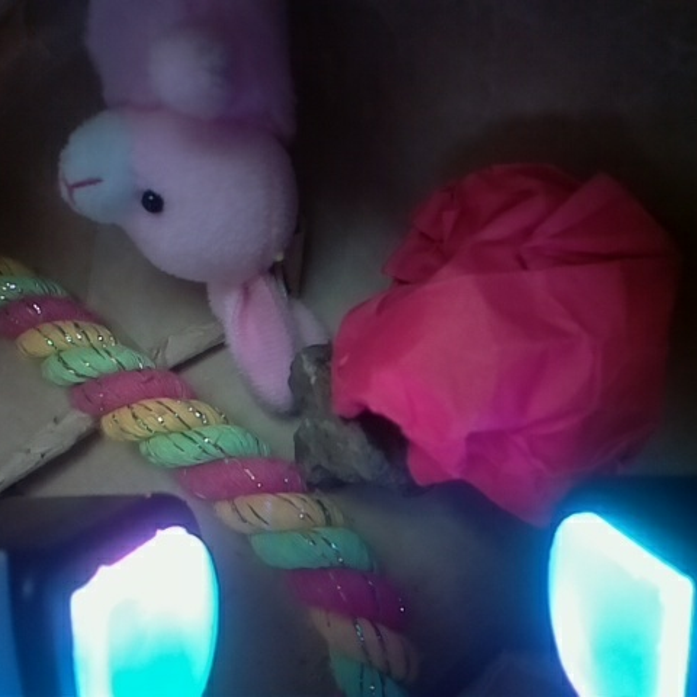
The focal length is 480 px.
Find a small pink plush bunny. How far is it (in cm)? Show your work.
Pixel: (182, 166)
Edge pixels: (91, 217), (296, 192)
Apparent size = sqrt((296 - 91)^2 + (217 - 192)^2) = 207 px
True size: about 3.7 cm
Distance = focal length * true size / apparent size = 480 * 3.7 / 207 = 8.6 cm
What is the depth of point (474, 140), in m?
0.090
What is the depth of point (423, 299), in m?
0.067
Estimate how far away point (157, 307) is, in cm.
12.2
